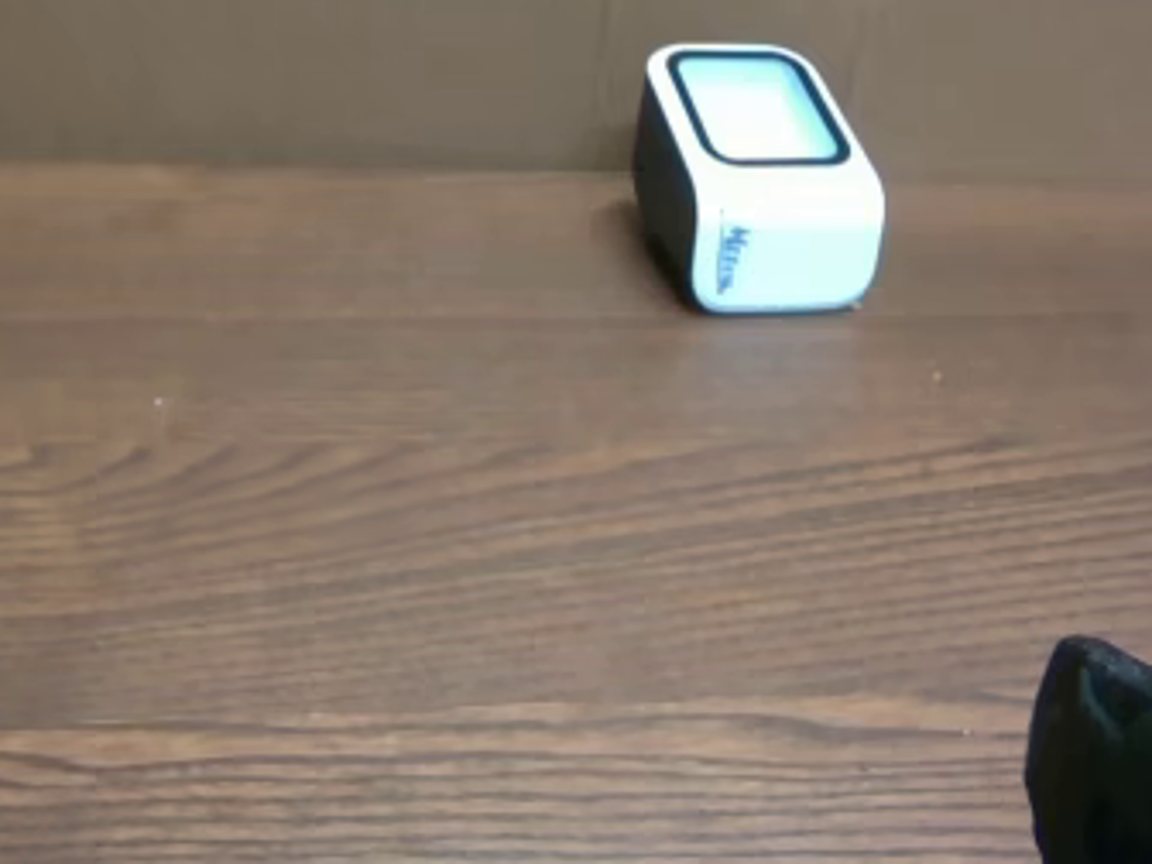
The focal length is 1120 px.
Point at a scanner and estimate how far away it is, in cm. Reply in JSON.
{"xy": [759, 176], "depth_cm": 48.5}
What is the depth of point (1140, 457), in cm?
42.5
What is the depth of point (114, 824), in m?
0.268
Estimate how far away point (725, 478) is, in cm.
40.0
